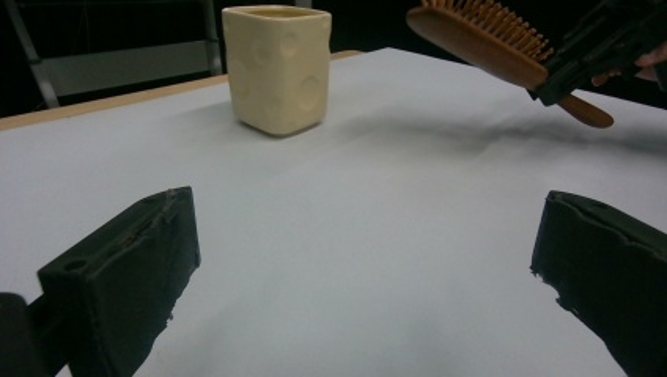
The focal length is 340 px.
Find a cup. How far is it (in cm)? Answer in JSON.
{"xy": [277, 66], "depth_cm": 29.8}
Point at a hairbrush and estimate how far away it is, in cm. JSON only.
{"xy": [483, 40], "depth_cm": 28.7}
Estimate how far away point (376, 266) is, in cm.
20.6
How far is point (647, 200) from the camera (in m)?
0.287
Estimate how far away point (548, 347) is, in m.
0.167
